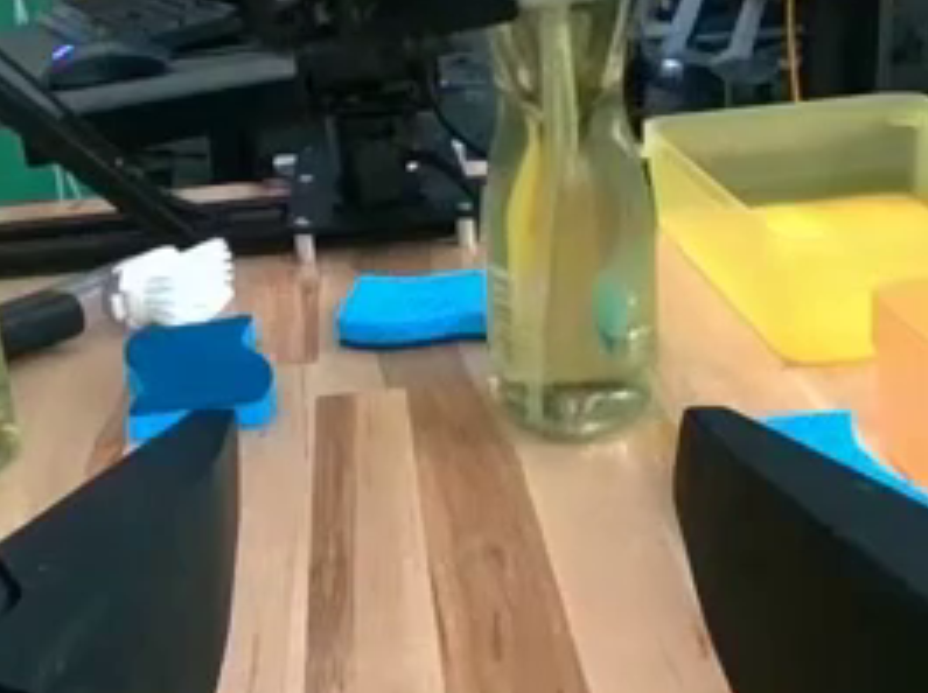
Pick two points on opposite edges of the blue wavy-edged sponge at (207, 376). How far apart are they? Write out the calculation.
True size ≈ 7.0 cm
Opposite edges: (131, 386), (270, 369)
Size in the image = √((270 - 131)² + (386 - 369)²) = 140 px
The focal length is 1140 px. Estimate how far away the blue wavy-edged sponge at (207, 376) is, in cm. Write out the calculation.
Distance from the camera = focal length × true size / size in the image = 1140 × 7.0 / 140 = 57.0 cm
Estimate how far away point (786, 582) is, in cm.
8.5
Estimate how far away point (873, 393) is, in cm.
51.1
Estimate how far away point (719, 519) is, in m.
0.10
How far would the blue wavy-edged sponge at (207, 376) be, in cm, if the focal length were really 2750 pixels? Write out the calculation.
Distance from the camera = focal length × true size / size in the image = 2750 × 7.0 / 140 = 137.5 cm
